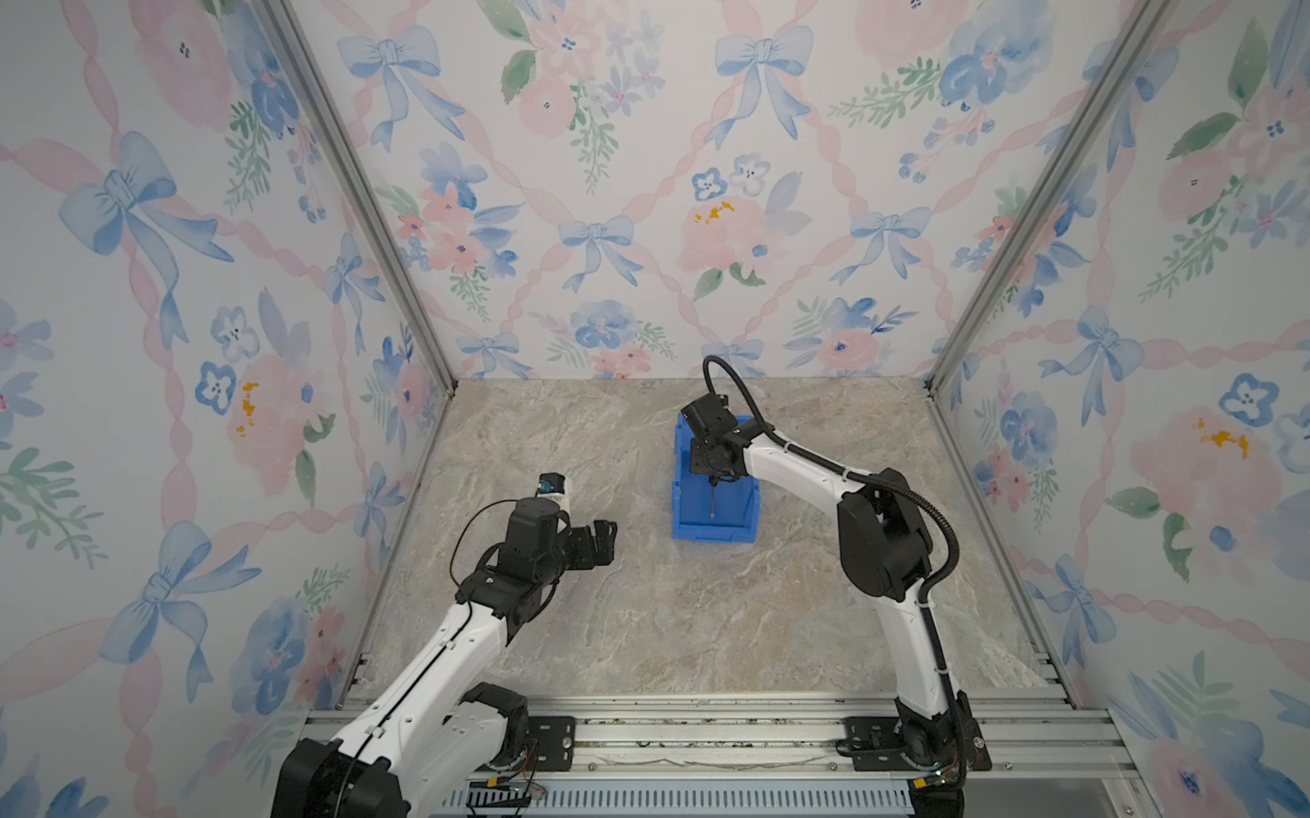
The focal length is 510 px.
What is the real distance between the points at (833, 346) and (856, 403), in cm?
14.3
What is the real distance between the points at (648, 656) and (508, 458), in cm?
50.6
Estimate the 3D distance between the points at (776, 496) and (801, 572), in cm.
16.5
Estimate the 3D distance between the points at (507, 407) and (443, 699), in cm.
77.5
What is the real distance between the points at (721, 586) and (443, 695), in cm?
53.4
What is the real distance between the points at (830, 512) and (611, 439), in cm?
59.7
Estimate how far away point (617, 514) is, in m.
1.005
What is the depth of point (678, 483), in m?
0.914
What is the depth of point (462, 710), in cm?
63.3
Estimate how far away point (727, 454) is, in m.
0.740
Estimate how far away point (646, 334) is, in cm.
116.2
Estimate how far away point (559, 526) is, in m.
0.668
